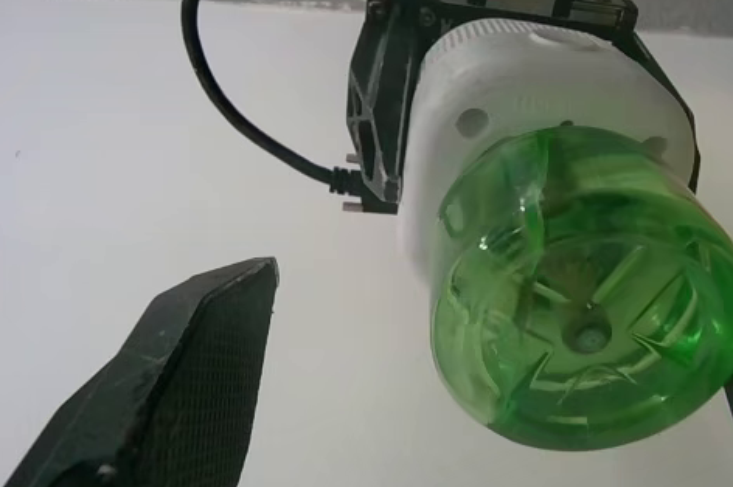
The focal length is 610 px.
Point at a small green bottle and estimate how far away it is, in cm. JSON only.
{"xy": [595, 309], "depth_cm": 8.2}
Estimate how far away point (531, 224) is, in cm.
8.3
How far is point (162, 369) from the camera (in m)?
0.064
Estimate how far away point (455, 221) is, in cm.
9.7
